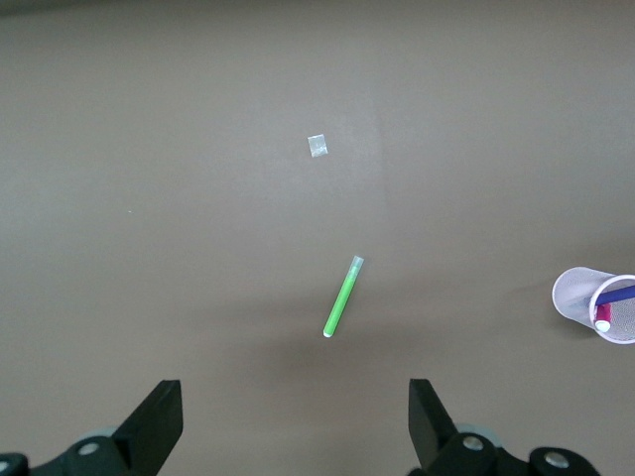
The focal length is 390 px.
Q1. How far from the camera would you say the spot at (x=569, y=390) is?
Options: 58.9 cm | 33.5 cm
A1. 58.9 cm

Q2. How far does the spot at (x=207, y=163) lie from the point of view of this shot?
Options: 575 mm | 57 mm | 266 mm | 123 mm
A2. 575 mm

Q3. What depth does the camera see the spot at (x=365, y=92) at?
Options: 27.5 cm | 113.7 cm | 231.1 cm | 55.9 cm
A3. 55.9 cm

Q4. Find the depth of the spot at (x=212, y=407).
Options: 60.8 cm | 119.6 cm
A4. 60.8 cm

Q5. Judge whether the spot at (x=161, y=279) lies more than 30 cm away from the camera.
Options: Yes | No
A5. Yes

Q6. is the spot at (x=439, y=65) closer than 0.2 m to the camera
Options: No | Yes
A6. No

